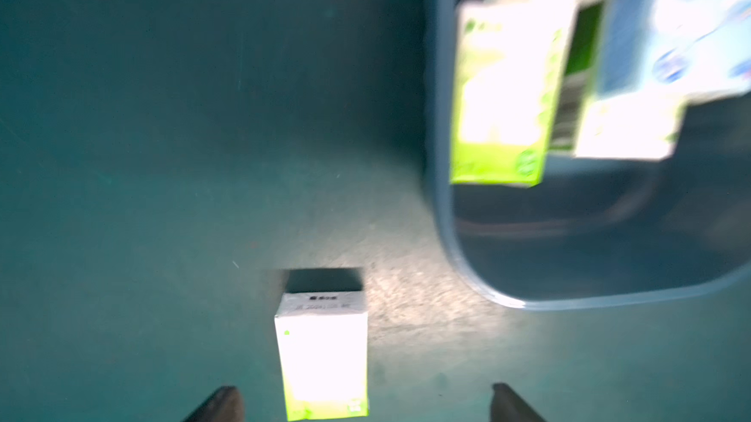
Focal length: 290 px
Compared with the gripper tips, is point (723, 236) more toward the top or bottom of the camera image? top
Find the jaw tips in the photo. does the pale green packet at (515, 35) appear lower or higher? higher
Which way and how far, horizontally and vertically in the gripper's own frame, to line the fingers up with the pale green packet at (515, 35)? right: 2.6 in, up: 3.9 in
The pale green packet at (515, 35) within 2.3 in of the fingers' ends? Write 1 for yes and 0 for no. 0
